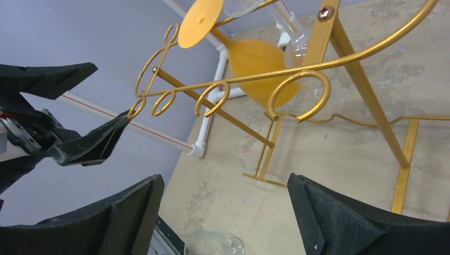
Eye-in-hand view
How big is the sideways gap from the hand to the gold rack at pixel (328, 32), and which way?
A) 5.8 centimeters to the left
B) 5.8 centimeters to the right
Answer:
B
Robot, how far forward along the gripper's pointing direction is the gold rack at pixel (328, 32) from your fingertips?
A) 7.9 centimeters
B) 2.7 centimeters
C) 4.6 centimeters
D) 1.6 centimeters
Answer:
C
